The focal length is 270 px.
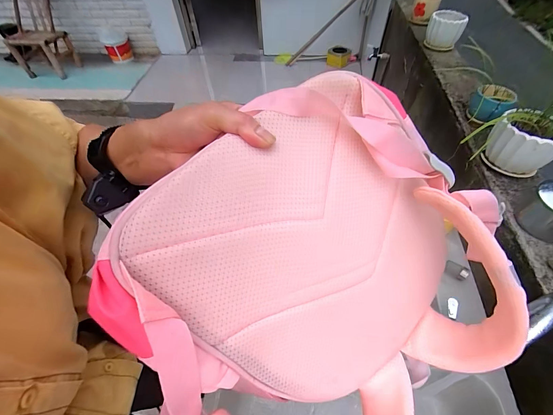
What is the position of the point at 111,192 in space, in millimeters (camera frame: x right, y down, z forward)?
(-164, -14, 274)

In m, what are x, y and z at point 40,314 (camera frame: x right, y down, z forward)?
(-0.197, 0.090, 0.231)

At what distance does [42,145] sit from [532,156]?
82.1 centimetres

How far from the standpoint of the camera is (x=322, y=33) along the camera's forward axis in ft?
7.714

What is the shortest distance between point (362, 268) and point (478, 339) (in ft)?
0.546

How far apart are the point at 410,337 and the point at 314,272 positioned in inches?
6.96

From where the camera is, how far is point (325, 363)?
0.892 feet

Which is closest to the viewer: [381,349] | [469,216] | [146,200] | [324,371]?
[146,200]

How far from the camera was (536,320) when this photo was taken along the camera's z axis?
284mm

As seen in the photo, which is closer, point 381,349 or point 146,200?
point 146,200

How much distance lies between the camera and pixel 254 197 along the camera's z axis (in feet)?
0.740

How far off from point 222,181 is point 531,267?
0.592 meters

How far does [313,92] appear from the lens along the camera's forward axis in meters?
0.242

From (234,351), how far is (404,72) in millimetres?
1541

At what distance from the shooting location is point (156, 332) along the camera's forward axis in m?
0.172

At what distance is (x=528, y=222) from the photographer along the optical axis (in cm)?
51.0

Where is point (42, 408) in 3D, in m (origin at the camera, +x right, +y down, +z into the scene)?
(-0.178, 0.153, 0.210)

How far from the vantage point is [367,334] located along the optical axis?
295mm

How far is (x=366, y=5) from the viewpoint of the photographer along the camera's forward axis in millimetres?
2042

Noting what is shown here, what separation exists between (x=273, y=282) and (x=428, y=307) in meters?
0.221

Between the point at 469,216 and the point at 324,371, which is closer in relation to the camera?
the point at 469,216

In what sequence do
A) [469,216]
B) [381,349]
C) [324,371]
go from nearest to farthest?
[469,216] < [324,371] < [381,349]
